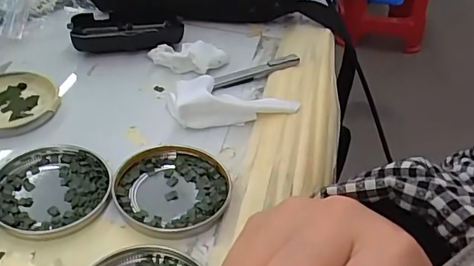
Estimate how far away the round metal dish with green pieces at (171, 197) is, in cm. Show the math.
Opposite edges: (112, 191), (231, 191)
Real size: about 8.2 cm
Size in pixels = 231 - 112 = 119 px
Focal length: about 460 px
Distance = focal length * real size / size in pixels = 460 * 8.2 / 119 = 31.7 cm
